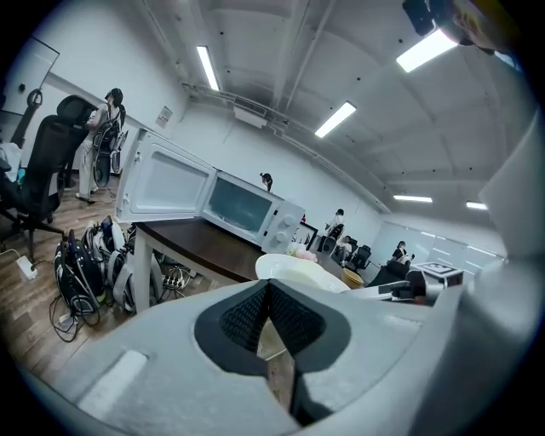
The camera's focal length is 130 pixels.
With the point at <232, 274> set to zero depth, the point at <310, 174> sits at three hundred forty-six centimetres.
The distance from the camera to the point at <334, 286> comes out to sixteen centimetres.
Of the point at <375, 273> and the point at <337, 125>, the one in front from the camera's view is the point at <337, 125>.
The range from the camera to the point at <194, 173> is forty-three centimetres.
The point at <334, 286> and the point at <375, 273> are five hundred one centimetres apart.
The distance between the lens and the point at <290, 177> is three hundred seventy-eight centimetres.
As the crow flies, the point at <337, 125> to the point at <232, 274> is two hundred ninety-six centimetres.
